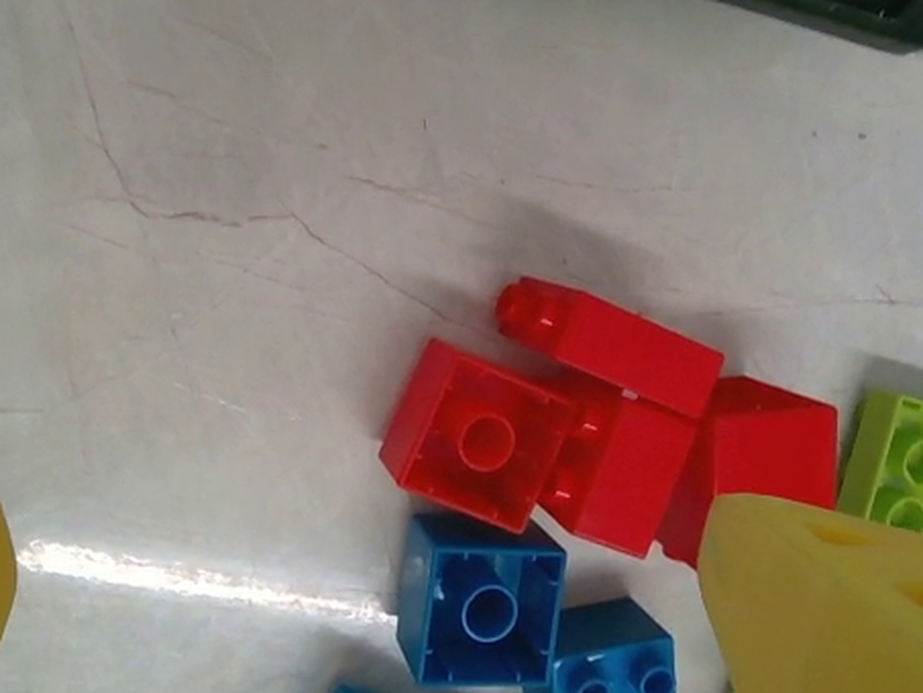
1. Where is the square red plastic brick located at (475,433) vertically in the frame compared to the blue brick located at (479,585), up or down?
Up
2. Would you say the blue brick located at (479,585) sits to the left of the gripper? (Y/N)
N
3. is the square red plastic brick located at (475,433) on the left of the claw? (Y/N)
N
